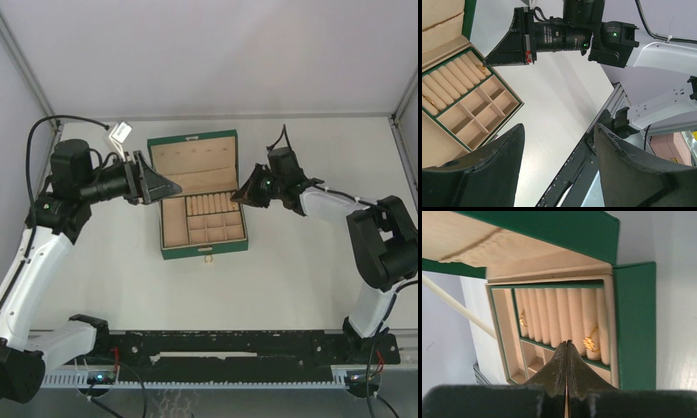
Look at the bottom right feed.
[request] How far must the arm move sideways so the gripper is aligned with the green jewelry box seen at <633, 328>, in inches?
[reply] right by 2.1 in
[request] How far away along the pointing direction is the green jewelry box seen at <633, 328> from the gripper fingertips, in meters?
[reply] 0.016 m
